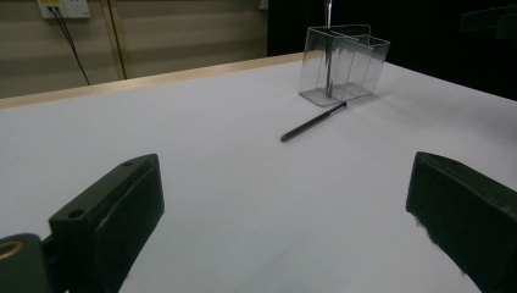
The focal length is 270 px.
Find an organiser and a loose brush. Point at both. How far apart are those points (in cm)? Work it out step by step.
Organiser: pixel (344, 64), depth: about 36.7 cm
Loose brush: pixel (313, 122), depth: about 34.5 cm
Difference in the image plane: about 9.6 cm
Depth difference = 36.7 - 34.5 = 2.2 cm
Straight-line distance = sqrt(difference in the image plane^2 + depth difference^2) = sqrt(9.6^2 + 2.2^2) = 9.8 cm
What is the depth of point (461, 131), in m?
0.36
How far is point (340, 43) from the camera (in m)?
0.34
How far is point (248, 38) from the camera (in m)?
1.77
